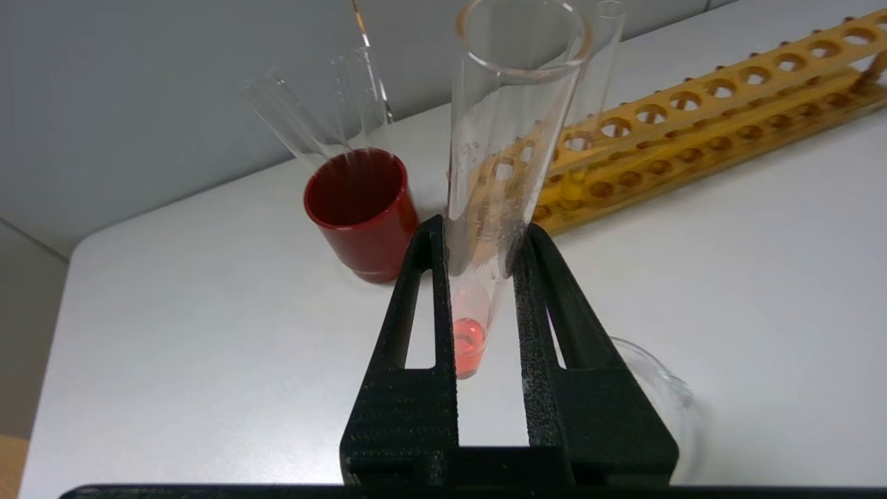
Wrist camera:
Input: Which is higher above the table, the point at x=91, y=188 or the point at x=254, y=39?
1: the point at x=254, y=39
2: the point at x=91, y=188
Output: 1
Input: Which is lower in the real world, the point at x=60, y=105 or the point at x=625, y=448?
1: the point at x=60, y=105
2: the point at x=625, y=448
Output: 1
